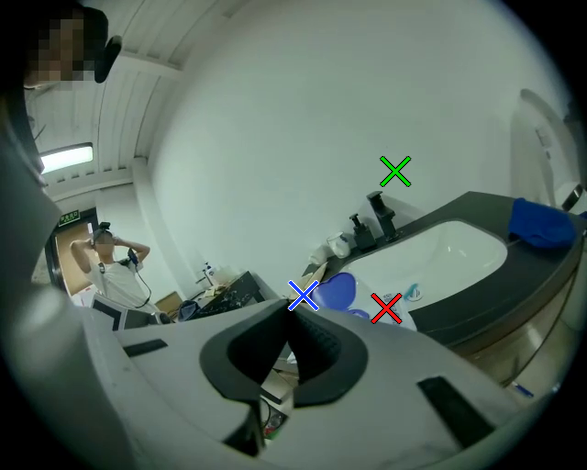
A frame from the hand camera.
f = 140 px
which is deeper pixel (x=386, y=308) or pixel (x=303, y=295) pixel (x=303, y=295)
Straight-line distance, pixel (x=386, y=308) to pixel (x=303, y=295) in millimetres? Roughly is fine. 256
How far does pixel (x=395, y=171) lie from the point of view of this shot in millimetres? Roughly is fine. 427
